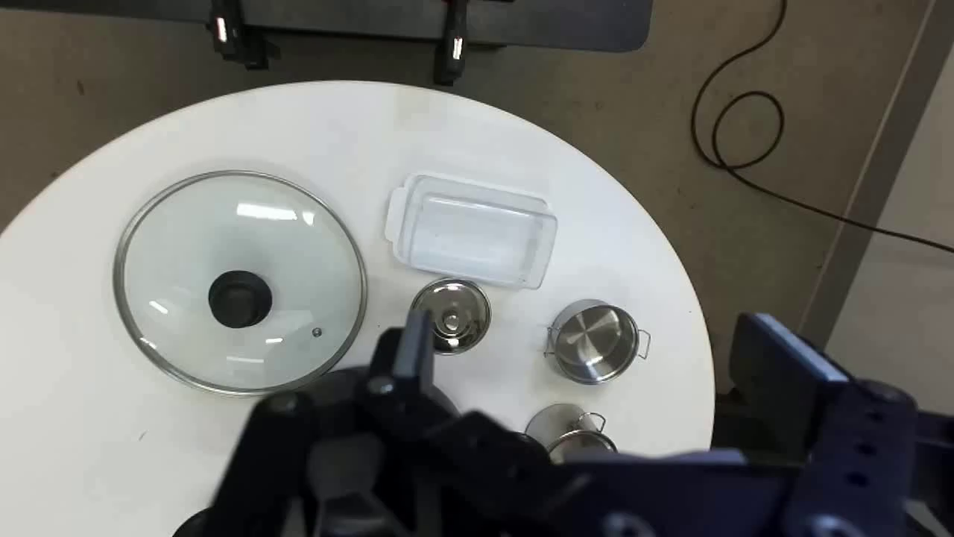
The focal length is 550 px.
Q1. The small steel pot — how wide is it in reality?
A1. Looks like 3.7 inches.

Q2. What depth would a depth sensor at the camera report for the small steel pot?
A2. The small steel pot sits about 22.9 inches away.

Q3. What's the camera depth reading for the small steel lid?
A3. Roughly 23.3 inches from the viewpoint.

